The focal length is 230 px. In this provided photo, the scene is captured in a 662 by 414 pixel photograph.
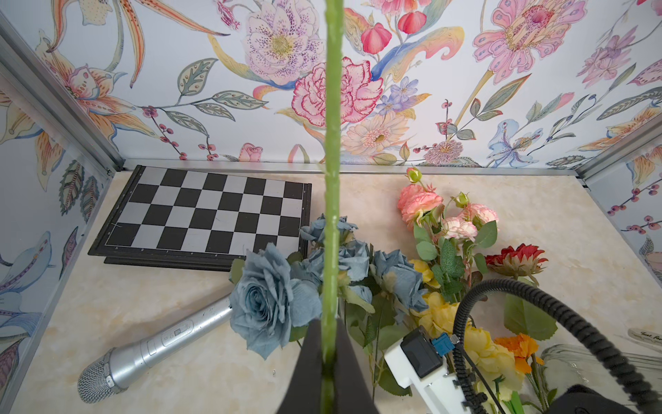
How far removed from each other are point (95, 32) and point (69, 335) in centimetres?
38.2

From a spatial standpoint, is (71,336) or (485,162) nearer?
(71,336)

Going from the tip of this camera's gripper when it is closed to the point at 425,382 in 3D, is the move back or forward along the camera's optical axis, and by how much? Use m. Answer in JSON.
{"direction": "forward", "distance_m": 0.115}

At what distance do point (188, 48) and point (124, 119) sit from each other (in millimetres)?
194

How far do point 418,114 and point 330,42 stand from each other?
0.452m

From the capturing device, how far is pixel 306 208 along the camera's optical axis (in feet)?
1.383

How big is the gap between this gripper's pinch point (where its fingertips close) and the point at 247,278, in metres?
0.171

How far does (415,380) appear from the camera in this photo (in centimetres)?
21.1

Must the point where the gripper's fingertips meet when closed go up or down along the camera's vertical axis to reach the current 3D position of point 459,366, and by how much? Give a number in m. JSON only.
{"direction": "down", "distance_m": 0.092}

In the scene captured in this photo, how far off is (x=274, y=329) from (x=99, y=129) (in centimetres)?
47.9

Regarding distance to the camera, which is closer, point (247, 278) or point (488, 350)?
point (247, 278)

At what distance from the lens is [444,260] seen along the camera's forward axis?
0.376 meters

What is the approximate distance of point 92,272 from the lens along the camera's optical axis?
35.5 cm

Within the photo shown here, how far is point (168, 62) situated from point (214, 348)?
39.6 centimetres

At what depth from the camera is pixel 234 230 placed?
38.2 centimetres

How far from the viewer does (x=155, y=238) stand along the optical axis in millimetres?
358

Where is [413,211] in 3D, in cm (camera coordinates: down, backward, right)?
(1.6, -41.2, 15.2)

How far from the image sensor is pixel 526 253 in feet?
1.304

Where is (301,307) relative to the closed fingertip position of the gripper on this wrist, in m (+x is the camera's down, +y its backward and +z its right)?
(0.054, -0.150, -0.028)

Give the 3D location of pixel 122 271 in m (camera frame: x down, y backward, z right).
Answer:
(0.102, -0.361, -0.320)

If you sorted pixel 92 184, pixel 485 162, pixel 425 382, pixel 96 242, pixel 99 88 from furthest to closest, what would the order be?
pixel 485 162, pixel 92 184, pixel 99 88, pixel 96 242, pixel 425 382

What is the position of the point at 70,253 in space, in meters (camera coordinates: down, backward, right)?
(0.085, -0.405, -0.450)

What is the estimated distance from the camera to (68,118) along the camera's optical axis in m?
0.377

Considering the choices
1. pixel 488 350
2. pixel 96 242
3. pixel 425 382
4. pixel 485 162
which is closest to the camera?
pixel 425 382

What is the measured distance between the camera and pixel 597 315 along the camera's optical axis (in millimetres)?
435

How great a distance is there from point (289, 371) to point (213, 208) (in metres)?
0.264

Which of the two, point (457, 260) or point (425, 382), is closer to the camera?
point (425, 382)
